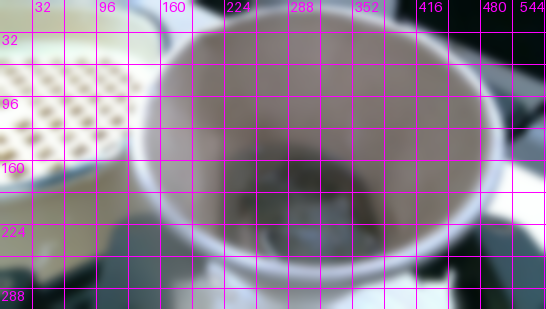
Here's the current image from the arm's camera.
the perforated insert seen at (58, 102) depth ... 5.5 inches
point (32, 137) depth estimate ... 4.8 inches
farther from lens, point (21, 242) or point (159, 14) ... point (159, 14)
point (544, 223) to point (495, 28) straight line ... 21.5 inches
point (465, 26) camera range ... 26.3 inches
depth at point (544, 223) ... 10.5 inches
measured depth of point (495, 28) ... 24.3 inches
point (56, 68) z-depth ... 6.2 inches
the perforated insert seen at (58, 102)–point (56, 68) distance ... 1.3 inches
